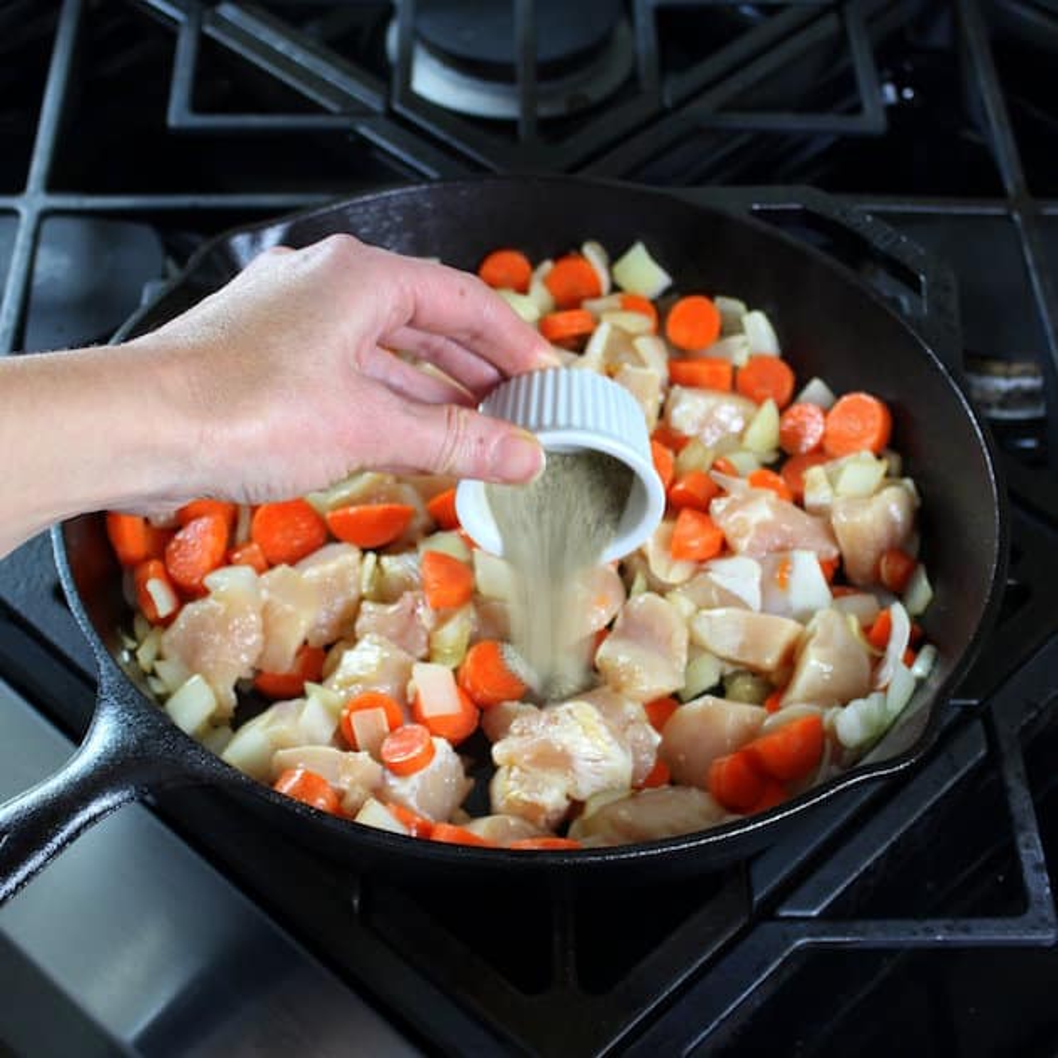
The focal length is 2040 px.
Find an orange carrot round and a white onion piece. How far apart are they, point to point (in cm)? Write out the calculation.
Orange carrot round: at (370, 523), depth ≈ 64.1 cm
White onion piece: at (894, 647), depth ≈ 59.9 cm
Gap in the image plane ≈ 16.2 cm
Depth gap = 64.1 - 59.9 = 4.2 cm
Total distance = √(gap in the image plane² + depth gap²) = √(16.2² + 4.2²) = 16.7 cm
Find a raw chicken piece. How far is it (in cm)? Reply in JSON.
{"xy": [650, 817], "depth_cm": 56.1}
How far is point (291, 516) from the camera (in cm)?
63.8
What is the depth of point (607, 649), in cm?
60.5
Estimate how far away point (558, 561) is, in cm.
61.3
